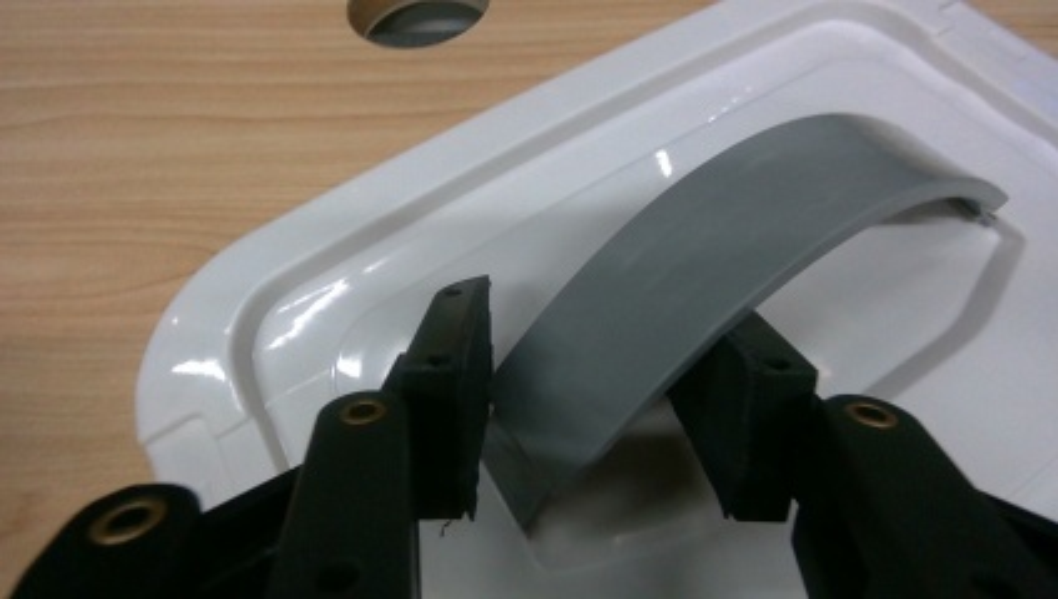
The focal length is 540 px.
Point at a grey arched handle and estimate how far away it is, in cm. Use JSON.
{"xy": [824, 173], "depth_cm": 8.4}
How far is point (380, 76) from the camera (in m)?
0.170
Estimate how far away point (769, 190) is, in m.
0.083
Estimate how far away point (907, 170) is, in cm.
8.6
